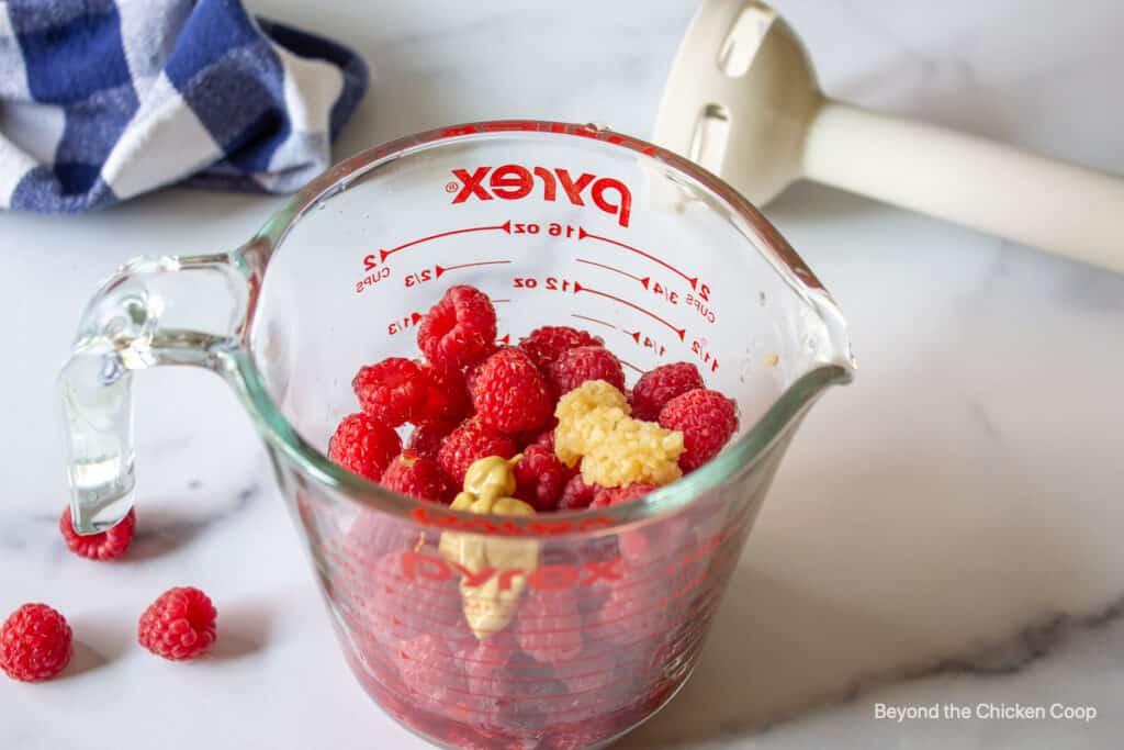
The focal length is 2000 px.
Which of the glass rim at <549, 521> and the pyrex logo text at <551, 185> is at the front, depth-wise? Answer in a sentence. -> Looking at the glass rim at <549, 521> and the pyrex logo text at <551, 185>, what sits nearer the lens is the glass rim.
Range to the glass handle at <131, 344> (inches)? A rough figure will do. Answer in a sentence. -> From the lens, the glass handle at <131, 344> is about 17 inches away.
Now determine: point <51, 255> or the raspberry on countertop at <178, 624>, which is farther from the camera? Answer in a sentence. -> Between the raspberry on countertop at <178, 624> and point <51, 255>, the one that lies farther from the camera is point <51, 255>.
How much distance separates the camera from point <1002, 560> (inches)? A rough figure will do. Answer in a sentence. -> In this image, the depth of point <1002, 560> is roughly 21 inches.
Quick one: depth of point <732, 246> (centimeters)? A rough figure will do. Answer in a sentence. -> From the viewpoint of this photo, point <732, 246> is 47 centimeters away.
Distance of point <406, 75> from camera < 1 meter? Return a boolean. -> true
